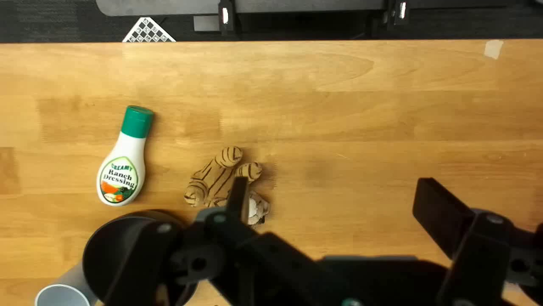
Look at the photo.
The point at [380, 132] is 0.0 cm above the tabletop.
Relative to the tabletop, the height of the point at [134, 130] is 3.7 cm.
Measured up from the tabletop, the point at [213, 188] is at 5.5 cm.
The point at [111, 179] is 4.3 cm above the tabletop.
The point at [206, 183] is 5.4 cm above the tabletop.
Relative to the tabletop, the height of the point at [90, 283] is 6.8 cm.
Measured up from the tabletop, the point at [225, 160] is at 4.7 cm.
